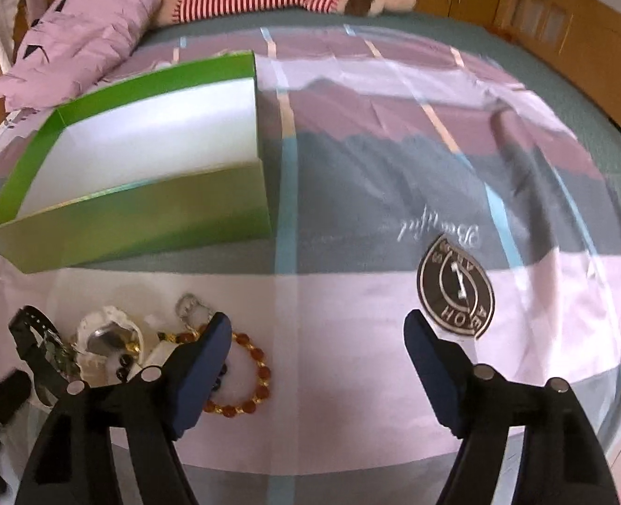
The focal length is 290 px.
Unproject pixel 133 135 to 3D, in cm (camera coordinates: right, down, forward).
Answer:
(-21.5, -13.9, 27.9)

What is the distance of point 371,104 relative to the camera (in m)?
0.289

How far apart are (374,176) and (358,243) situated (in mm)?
73

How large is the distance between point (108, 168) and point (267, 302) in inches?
9.51

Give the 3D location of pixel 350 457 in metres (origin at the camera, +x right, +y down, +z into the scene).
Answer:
(0.022, 0.117, 0.132)

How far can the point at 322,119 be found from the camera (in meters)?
0.288

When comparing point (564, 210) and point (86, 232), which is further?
point (564, 210)

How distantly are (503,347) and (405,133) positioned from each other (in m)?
0.224

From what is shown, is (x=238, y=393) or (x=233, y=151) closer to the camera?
(x=238, y=393)

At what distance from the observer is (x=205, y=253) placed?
201mm

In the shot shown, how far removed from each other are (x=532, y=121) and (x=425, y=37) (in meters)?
0.432

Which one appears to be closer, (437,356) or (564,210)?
(437,356)

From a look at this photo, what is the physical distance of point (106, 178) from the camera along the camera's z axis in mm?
242

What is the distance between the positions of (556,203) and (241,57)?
1.246ft

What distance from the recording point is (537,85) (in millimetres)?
491

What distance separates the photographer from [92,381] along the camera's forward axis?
12.9 cm

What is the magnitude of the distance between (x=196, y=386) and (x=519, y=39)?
1606 millimetres

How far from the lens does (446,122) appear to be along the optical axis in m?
0.307

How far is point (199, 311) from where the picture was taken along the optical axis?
0.178 m

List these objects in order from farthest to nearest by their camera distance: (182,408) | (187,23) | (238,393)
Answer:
(187,23), (238,393), (182,408)

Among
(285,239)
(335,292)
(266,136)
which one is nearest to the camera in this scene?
(335,292)

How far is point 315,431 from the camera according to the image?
141mm

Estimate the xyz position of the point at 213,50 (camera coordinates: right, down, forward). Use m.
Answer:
(-0.189, -0.383, 0.428)
